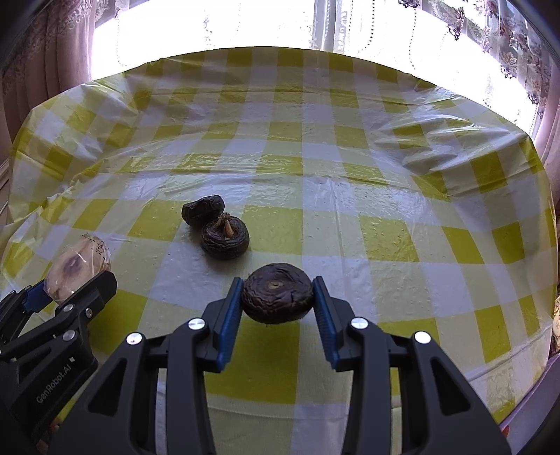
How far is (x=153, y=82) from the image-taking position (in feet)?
1.193

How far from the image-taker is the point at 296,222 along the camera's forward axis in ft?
0.649

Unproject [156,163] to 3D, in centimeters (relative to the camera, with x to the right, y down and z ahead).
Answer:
(-18.2, -10.0, 27.4)

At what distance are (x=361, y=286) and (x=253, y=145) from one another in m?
0.256

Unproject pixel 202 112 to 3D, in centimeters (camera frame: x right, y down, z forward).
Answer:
(-15.2, -23.6, 36.6)

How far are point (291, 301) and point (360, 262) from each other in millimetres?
93

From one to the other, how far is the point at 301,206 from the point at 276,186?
0.133 ft

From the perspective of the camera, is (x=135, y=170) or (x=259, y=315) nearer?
(x=259, y=315)

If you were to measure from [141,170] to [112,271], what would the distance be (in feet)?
0.582

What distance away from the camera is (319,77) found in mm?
373

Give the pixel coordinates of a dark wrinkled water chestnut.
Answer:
(278, 293)

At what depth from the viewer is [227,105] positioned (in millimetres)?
371

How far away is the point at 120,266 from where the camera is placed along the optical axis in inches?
6.07

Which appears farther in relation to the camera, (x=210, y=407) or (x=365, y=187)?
(x=365, y=187)

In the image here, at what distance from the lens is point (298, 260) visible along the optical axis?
16.9cm

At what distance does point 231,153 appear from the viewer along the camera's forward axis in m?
0.292

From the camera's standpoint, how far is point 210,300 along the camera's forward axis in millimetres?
142

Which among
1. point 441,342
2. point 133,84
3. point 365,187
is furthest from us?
point 133,84
